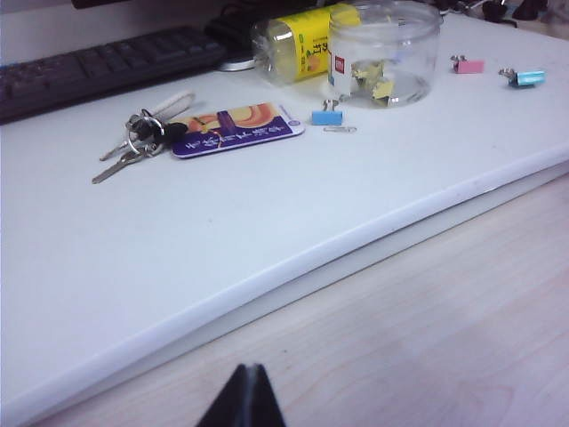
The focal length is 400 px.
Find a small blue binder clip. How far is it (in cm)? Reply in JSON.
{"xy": [324, 117], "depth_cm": 34.6}
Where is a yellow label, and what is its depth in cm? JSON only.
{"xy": [308, 26], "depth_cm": 40.3}
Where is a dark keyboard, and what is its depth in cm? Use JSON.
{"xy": [42, 84], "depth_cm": 40.4}
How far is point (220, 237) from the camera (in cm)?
24.7
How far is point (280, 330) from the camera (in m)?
0.259
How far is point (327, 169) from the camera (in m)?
0.297
